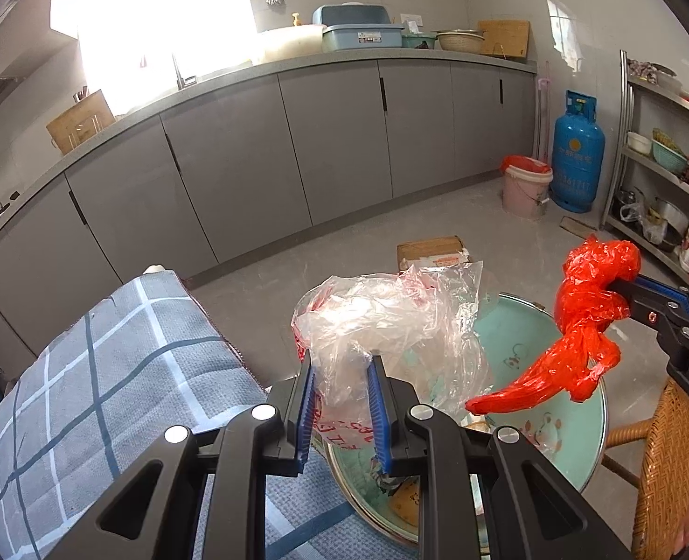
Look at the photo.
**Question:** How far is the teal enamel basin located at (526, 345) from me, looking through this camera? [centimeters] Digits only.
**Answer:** 23.4

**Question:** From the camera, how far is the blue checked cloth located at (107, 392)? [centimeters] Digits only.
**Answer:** 20.1

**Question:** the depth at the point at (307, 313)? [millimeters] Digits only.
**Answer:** 129

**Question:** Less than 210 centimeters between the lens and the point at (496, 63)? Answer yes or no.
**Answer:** yes

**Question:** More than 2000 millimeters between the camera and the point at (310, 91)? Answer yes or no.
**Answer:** no

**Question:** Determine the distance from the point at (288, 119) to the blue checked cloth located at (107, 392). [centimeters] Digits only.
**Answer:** 98.2

